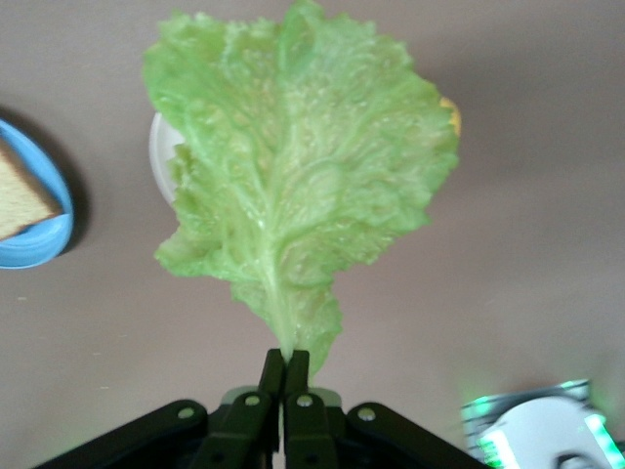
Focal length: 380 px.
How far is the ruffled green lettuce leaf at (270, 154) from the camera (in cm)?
14.7
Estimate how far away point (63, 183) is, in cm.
42.5
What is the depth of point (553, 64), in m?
0.365
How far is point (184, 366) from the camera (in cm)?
58.2
